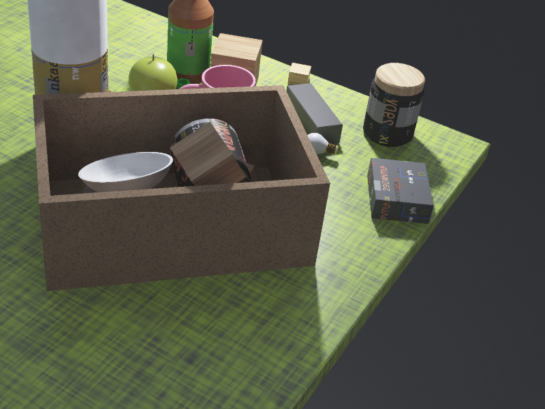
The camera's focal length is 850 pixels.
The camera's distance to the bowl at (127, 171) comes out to 0.98m.
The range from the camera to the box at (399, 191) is 1.06m.
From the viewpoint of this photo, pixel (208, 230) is 0.91m away.
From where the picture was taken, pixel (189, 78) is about 1.26m away.
